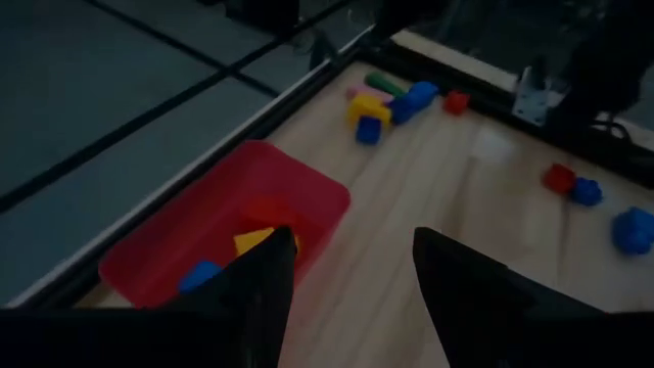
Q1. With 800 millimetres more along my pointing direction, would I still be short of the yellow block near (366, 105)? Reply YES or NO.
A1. NO

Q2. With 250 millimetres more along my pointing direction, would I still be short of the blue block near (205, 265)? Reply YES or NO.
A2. NO

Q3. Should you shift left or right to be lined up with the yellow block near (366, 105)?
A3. Right

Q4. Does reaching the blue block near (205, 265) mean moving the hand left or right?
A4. Left

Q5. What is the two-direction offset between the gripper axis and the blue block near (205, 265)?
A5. Left by 117 millimetres / down by 105 millimetres

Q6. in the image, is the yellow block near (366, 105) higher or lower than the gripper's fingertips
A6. Higher

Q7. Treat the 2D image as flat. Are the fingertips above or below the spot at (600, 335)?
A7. Above

